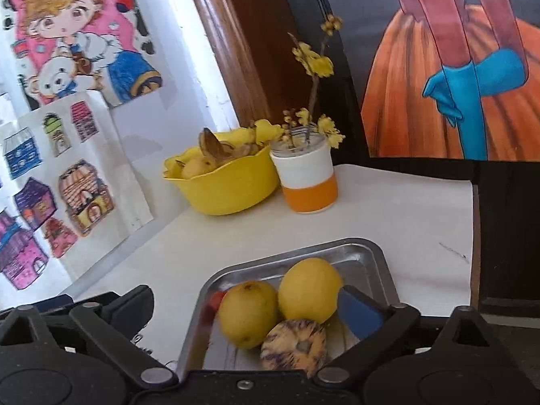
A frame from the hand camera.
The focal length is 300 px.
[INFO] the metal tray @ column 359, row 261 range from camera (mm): 294
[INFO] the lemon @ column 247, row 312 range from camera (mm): 241
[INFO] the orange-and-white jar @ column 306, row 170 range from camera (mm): 378
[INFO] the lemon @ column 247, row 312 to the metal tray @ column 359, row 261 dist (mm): 132
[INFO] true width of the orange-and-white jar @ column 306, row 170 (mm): 74
